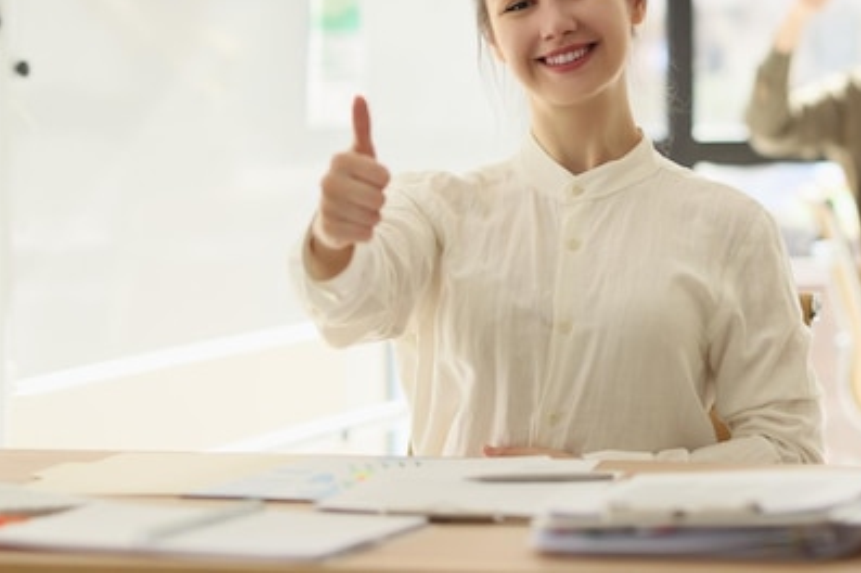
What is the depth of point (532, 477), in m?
2.482
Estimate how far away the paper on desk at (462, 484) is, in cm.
244.3
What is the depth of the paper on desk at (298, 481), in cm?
251.7
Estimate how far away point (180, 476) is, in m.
2.571
